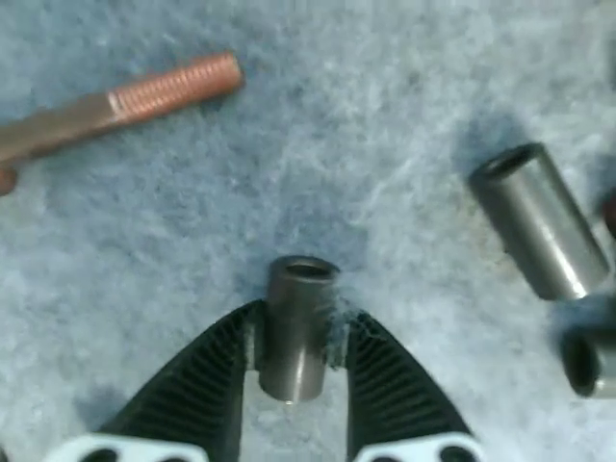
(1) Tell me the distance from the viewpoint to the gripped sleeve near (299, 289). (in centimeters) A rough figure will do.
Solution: 10 cm
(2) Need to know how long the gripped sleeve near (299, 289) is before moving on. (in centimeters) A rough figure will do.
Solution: 4 cm
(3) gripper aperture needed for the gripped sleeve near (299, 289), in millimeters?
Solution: 17 mm
